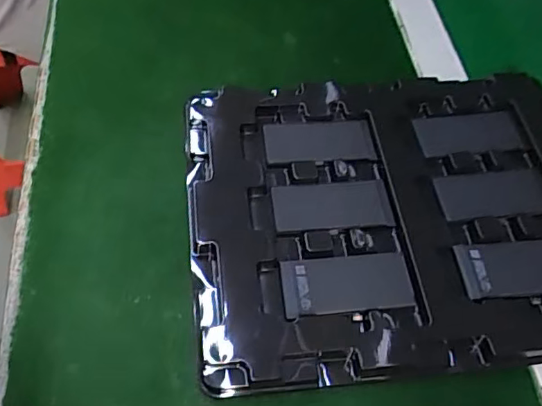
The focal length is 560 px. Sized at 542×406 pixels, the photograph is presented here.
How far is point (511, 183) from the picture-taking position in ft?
1.24

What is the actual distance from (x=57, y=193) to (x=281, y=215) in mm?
150

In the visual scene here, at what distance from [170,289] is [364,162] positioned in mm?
158

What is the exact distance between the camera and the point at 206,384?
0.30 m

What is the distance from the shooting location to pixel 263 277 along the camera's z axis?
331 millimetres

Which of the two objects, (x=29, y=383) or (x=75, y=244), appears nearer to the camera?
(x=29, y=383)

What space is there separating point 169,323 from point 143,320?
1.5cm

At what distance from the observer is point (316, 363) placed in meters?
0.30

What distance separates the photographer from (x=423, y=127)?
40.6cm

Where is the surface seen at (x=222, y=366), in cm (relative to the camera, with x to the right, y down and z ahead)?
(-2.6, 8.7, 29.8)

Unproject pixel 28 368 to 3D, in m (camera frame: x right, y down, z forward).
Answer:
(-0.131, 0.090, 0.301)

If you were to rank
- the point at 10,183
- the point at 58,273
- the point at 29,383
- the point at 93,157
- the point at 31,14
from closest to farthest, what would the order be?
the point at 29,383 < the point at 58,273 < the point at 93,157 < the point at 31,14 < the point at 10,183

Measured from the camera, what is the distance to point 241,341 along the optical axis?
0.30m

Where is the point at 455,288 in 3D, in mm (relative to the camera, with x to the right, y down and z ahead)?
(110, 51, 332)

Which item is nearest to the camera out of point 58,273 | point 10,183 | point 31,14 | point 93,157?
point 58,273

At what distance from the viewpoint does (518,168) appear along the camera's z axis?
0.39 metres

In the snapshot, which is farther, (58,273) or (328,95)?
(328,95)

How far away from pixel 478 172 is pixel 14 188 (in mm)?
1010

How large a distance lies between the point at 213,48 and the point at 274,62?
5.0 cm

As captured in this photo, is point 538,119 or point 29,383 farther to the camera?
point 538,119

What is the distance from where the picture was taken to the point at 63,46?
0.45m

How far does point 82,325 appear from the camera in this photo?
0.32 meters

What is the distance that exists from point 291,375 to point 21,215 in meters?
0.20
